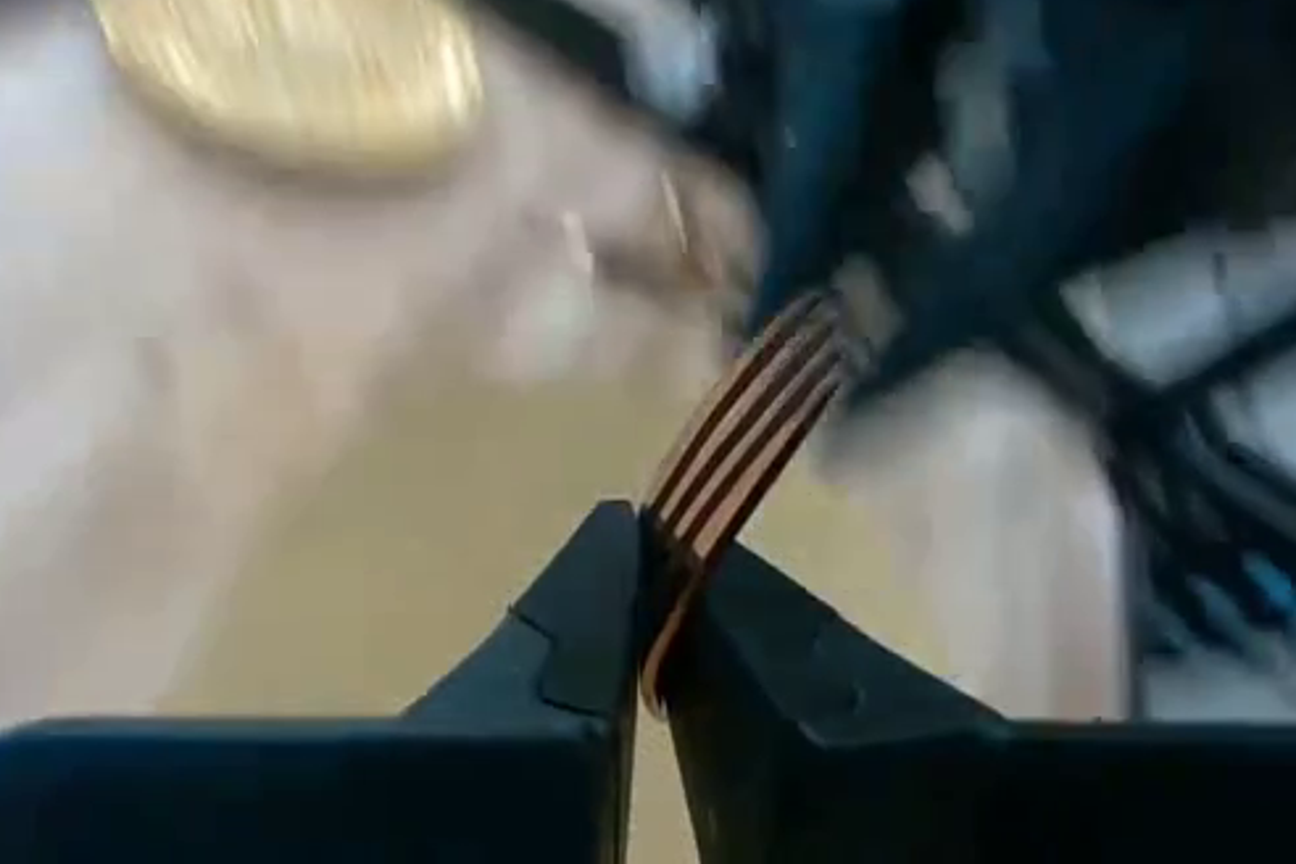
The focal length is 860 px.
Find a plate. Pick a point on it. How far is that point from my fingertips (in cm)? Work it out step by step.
Where the fingertips would meet: pixel (638, 547), depth ≈ 11.0 cm
Plate: pixel (283, 40), depth ≈ 46.7 cm
Ahead = object depth − fingertip depth = 46.7 − 11.0 = 35.7 cm
Right of the fingertips ≈ -16.2 cm
Down from the fingertips ≈ -21.6 cm
Distance = √(ahead² + right² + down²) = √(35.7² + (-16.2)² + (-21.6)²) = 44.8 cm
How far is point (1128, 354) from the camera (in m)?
0.654
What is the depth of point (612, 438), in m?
0.426
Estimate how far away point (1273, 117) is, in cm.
12.6
